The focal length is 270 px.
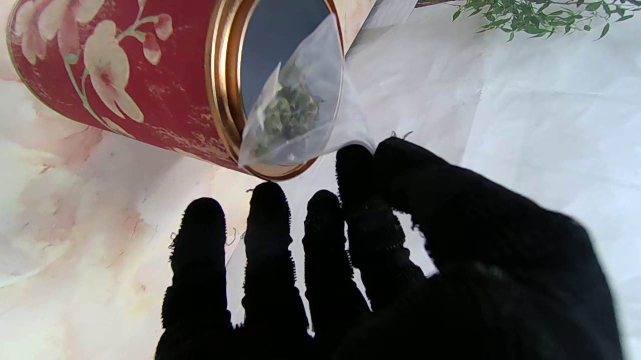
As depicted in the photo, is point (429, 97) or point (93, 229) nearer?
point (93, 229)

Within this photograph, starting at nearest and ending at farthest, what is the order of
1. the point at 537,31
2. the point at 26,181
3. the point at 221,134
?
the point at 221,134 → the point at 26,181 → the point at 537,31

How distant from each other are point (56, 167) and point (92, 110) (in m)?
0.088

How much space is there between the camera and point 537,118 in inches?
13.50

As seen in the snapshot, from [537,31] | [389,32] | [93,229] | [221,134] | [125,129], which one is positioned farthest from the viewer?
[389,32]

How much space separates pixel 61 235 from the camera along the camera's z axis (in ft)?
0.646

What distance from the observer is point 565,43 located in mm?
389

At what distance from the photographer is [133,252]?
0.249 meters

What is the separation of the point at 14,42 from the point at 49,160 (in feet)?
0.242

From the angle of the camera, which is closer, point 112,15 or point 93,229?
point 112,15

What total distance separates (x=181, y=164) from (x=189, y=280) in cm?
20.7

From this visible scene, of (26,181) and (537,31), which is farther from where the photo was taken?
(537,31)

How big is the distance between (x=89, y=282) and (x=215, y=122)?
0.222 metres

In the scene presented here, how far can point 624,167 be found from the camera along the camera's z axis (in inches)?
11.06

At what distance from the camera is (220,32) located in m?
0.089

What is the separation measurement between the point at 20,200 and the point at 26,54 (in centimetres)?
9.3

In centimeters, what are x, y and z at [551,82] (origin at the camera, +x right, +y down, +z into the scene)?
(30.4, -12.7, 36.5)

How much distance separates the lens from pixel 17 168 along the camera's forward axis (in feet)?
0.556

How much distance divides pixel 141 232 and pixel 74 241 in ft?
0.168

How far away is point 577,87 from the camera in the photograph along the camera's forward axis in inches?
13.70

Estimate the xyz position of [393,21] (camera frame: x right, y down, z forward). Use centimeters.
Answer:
(14.9, -34.1, 59.7)

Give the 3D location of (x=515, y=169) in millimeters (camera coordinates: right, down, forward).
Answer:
(219, -8, 316)

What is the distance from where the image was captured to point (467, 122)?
14.89 inches
